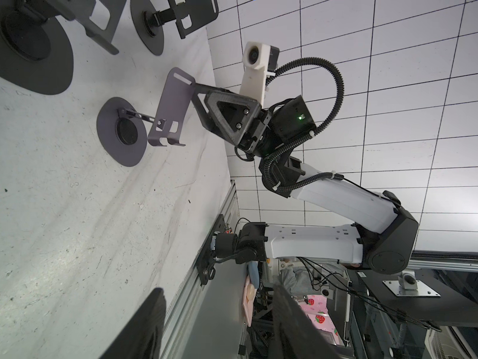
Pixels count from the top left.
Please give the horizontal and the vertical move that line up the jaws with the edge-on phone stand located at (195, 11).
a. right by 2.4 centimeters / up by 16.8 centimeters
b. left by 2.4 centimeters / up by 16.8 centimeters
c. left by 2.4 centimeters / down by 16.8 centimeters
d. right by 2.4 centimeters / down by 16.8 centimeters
b
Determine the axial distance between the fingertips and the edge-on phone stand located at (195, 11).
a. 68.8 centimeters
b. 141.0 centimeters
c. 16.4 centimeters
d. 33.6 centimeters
d
